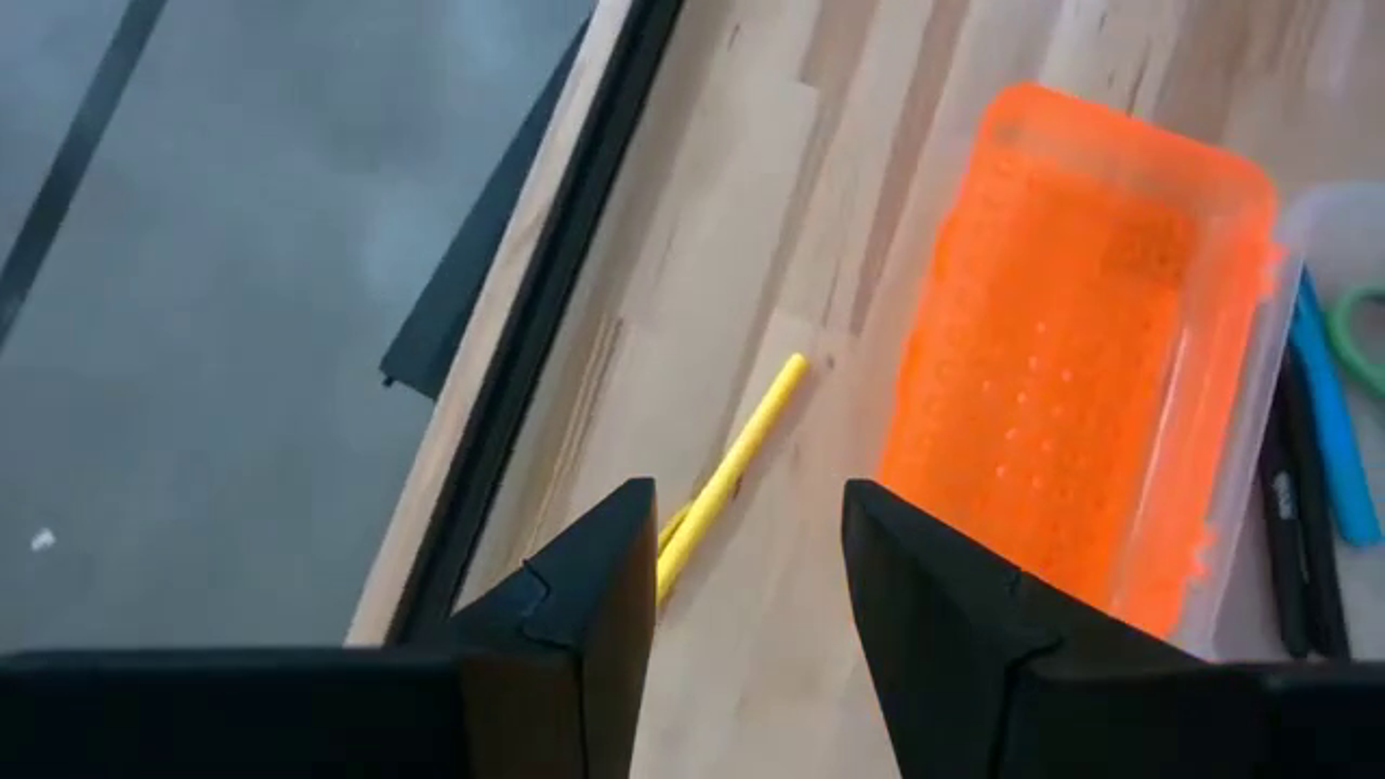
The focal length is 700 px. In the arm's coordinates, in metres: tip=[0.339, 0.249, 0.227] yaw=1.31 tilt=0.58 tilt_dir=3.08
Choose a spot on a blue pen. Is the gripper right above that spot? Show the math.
Blue pen: pixel (1325, 412)
Going straight down, the gripper lands at: (782, 543)
Offset right in the picture ≈ 0.238 m
Offset up in the picture ≈ 0.055 m
Picture right, in the arm's axes = (cos(yaw), sin(yaw)) = (cos(1.31), sin(1.31)) = (0.258, 0.966)
Picture up, in the arm's axes = (-sin(yaw), cos(yaw)) = (-0.966, 0.258)
Move = offset right × picture right + offset up × picture up = 0.238 × (0.258, 0.966) + 0.055 × (-0.966, 0.258) = (0.008, 0.244) m
Target = tip + move = (0.339, 0.249) + (0.008, 0.244) = (0.347, 0.493) m
Distance to move = √(0.008² + 0.244²) = 0.244 m
Lined up (within 0.02 m)? 0.244 ≥ 0.02, so no
